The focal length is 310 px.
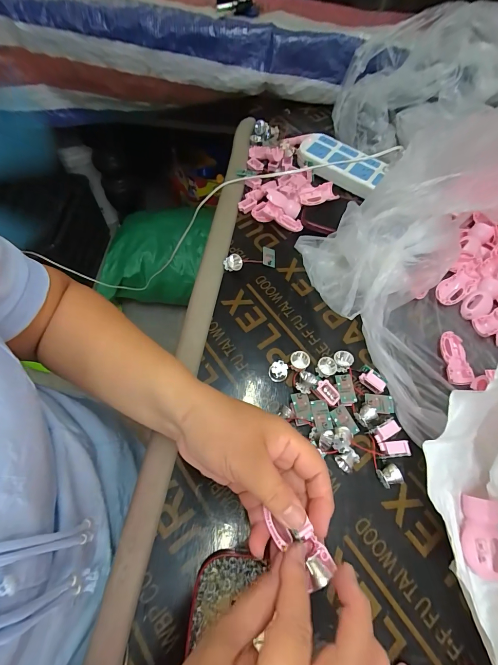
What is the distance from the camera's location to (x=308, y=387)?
361 mm

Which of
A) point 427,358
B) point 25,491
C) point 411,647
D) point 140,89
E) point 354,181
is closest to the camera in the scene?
point 25,491

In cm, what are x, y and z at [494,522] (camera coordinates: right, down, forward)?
(22.6, 17.5, 29.1)

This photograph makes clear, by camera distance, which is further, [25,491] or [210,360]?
[210,360]

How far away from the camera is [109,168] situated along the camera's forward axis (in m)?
1.036

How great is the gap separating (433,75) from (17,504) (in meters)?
0.726

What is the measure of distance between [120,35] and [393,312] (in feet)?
2.203

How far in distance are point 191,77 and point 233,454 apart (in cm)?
67.8

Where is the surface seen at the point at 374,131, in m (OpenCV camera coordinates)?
(0.229, -0.364, 0.549)

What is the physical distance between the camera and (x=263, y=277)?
0.442m

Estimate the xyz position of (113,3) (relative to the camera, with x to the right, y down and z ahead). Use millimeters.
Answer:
(-230, -561, 509)

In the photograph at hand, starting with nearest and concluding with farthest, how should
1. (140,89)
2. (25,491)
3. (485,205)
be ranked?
(25,491), (485,205), (140,89)

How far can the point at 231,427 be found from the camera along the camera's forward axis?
0.768 ft

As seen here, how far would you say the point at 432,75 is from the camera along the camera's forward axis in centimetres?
47.7

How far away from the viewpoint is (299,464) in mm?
247

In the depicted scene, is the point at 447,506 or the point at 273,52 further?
the point at 273,52

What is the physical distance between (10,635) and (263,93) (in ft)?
2.537

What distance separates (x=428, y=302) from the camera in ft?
1.440

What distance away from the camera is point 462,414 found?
28.7 centimetres

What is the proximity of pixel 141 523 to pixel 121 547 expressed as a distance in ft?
0.081

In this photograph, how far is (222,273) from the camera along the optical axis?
0.438m

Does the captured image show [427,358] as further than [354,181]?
No

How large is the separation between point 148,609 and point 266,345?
28.1cm
